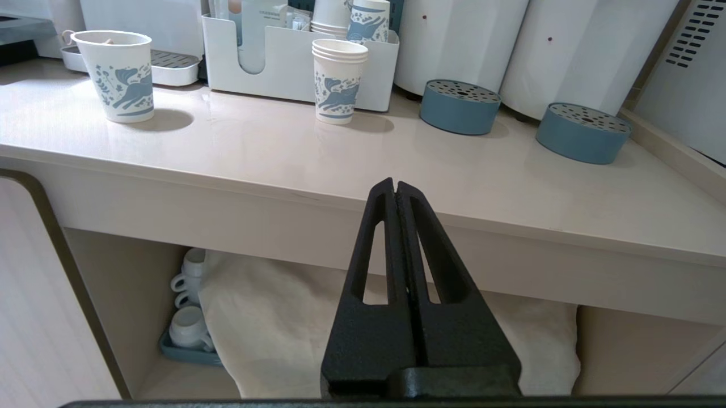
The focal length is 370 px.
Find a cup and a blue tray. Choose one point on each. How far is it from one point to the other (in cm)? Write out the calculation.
Cup: pixel (114, 50), depth ≈ 38.4 cm
Blue tray: pixel (182, 355), depth ≈ 71.0 cm
Difference across the image ≈ 45.6 cm
Depth difference = 71.0 - 38.4 = 32.6 cm
Distance = √(difference across the image² + depth difference²) = √(45.6² + 32.6²) = 56.1 cm
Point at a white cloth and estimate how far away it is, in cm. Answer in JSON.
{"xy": [268, 298], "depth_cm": 66.8}
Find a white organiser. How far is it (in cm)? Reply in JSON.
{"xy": [283, 81], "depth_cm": 55.4}
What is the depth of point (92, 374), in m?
0.582
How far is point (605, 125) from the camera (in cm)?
53.8
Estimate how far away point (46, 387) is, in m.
0.614
